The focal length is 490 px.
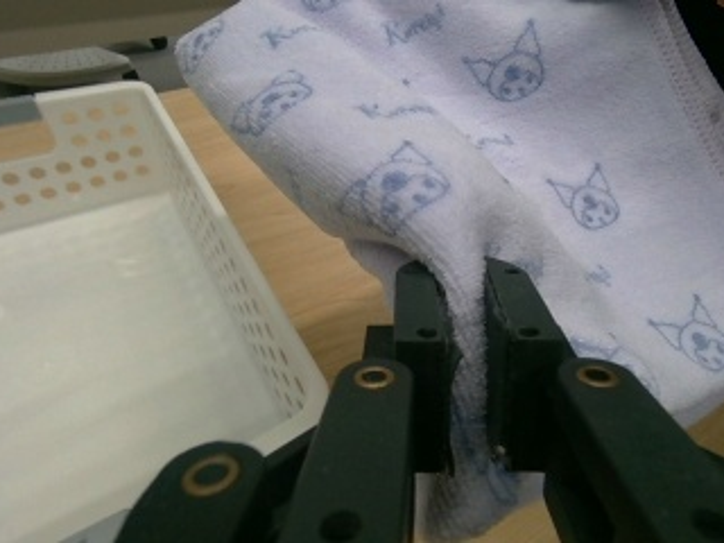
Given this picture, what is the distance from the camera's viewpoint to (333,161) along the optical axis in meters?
0.104

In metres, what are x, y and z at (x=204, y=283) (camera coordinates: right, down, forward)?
(-0.098, 0.008, 0.319)

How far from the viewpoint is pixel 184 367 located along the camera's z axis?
10.84 inches

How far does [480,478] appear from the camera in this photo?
8.6 cm

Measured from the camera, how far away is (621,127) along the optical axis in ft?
0.558

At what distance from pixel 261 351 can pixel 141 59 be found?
6.516 feet

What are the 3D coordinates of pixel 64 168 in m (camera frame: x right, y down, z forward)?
(-0.198, -0.069, 0.347)

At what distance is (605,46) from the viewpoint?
176 millimetres

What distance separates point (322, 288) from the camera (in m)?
0.319

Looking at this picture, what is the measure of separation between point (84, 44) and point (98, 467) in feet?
4.433

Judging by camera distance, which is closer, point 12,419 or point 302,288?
point 12,419

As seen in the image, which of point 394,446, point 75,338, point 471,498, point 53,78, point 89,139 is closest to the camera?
point 394,446

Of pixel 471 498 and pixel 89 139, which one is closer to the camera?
pixel 471 498

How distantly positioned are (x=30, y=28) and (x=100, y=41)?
0.140 meters

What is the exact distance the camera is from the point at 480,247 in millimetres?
98

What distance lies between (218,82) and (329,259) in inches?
8.30

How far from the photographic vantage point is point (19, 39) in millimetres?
1209
